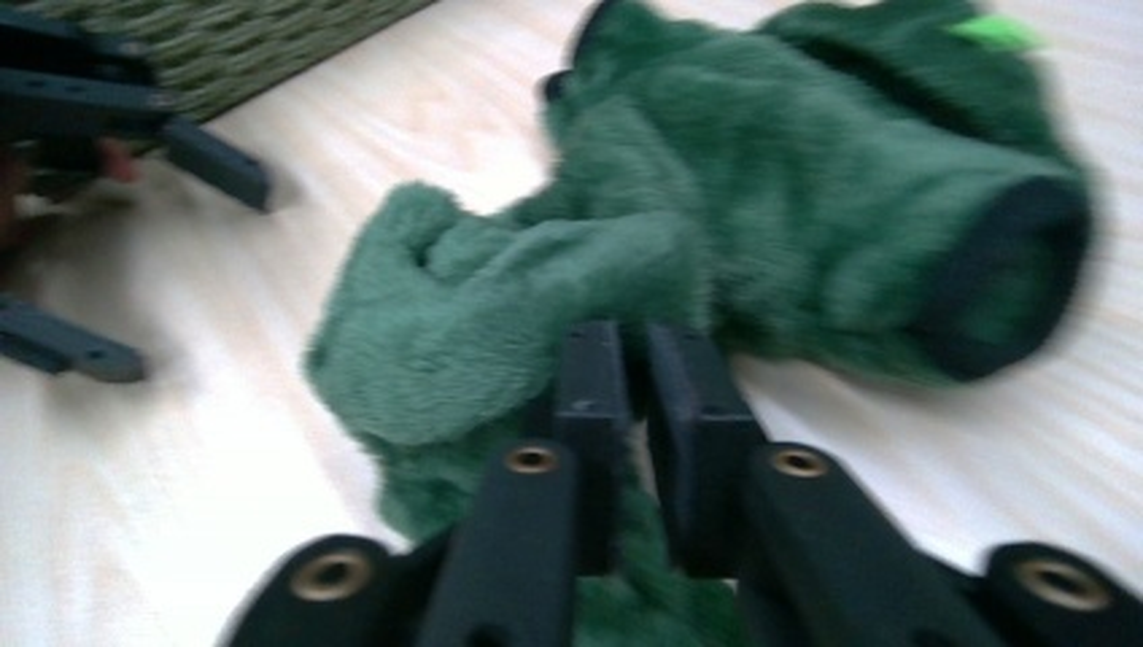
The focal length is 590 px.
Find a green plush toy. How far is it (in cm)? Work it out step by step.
Position in the image: (812, 198)
Edges: (322, 325), (1048, 116)
Size in the image = √((1048 − 322)² + (325 − 116)²) = 755 px
True size ≈ 20.4 cm
Depth = focal length × true size / size in the image = 590 × 20.4 / 755 = 15.9 cm
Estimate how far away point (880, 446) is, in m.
0.150
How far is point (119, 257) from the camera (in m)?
0.240
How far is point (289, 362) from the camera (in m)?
0.194
